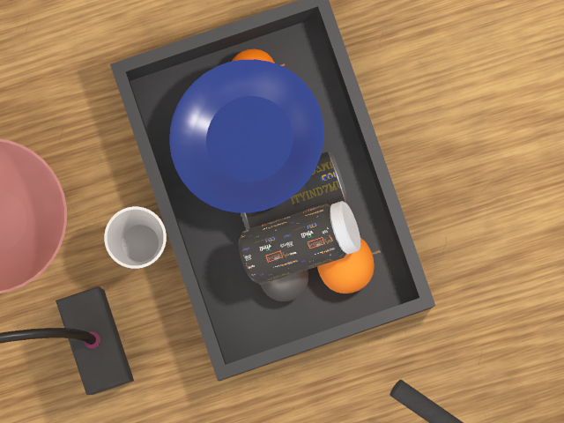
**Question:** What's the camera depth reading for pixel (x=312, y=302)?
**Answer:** about 257 cm

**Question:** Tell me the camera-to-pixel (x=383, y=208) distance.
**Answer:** about 258 cm

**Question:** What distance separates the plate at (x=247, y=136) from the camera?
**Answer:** about 252 cm

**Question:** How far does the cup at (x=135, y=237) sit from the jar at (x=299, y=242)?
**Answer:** about 23 cm

